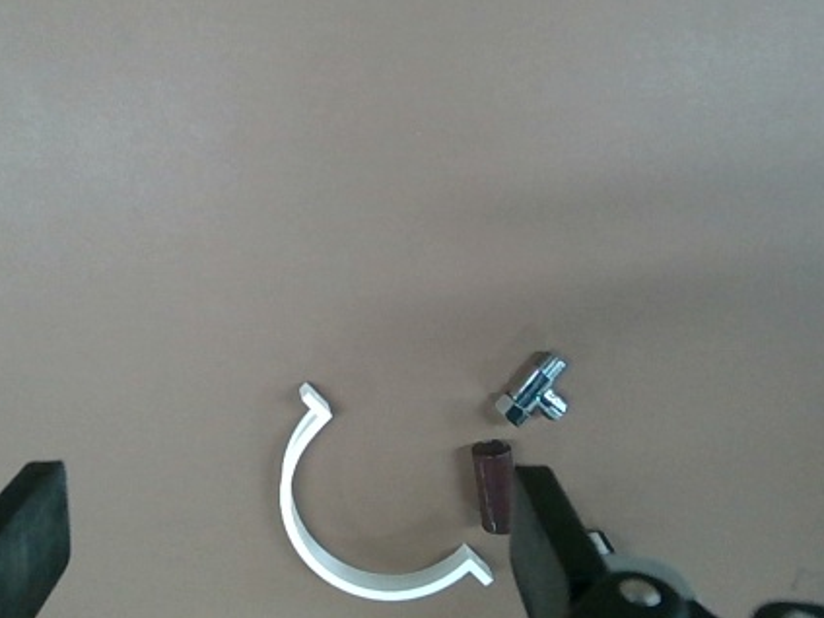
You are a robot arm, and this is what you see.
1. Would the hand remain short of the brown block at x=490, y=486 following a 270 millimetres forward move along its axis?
Yes.
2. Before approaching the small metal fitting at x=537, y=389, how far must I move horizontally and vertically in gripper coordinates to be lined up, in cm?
Right 15.5 centimetres and down 9.2 centimetres.
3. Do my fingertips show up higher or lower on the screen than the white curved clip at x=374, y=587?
Higher.
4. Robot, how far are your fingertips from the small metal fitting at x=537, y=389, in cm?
41.6 centimetres.
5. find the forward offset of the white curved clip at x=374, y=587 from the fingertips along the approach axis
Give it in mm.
374 millimetres.
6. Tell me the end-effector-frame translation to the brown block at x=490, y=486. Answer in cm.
Right 12.2 centimetres, down 16.3 centimetres and forward 37.0 centimetres.
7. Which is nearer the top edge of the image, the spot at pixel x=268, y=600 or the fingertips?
The fingertips.
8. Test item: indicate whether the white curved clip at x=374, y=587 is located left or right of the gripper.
Right.
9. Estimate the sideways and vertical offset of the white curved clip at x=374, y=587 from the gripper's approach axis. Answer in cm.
Right 3.8 centimetres and down 24.4 centimetres.
